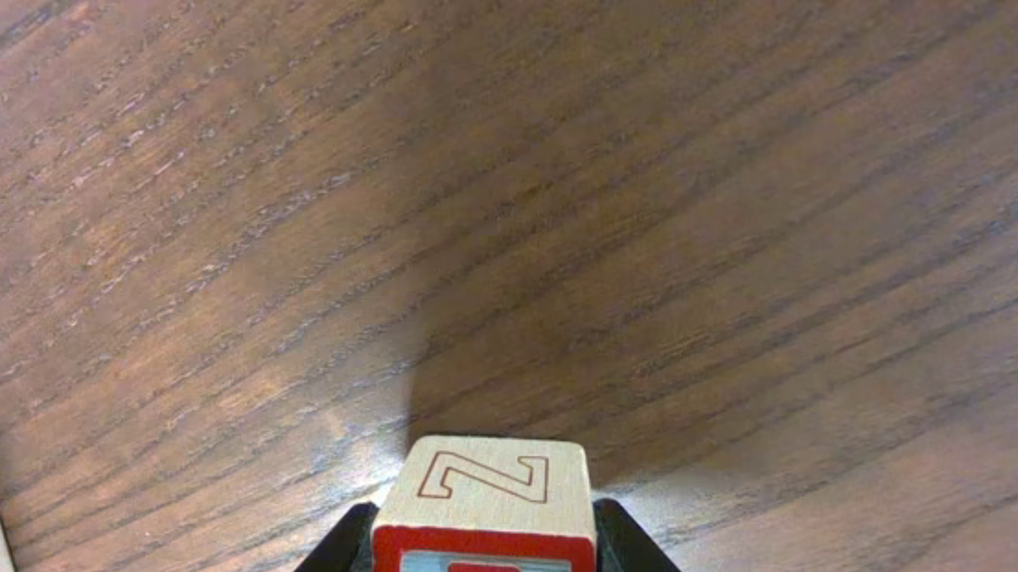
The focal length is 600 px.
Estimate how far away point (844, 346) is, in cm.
9.3
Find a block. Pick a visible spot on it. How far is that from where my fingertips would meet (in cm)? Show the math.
Where the fingertips would meet: pixel (473, 547), depth ≈ 9.5 cm
Block: pixel (483, 534), depth ≈ 7.8 cm
Forward = object depth - fingertip depth = 7.8 - 9.5 = -1.7 cm
Right of the fingertips ≈ 0.1 cm
Down from the fingertips ≈ -0.8 cm
Total distance = √(forward² + right² + down²) = √((-1.7)² + 0.1² + (-0.8)²) = 1.9 cm
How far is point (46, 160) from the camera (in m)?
0.106
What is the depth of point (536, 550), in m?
0.077
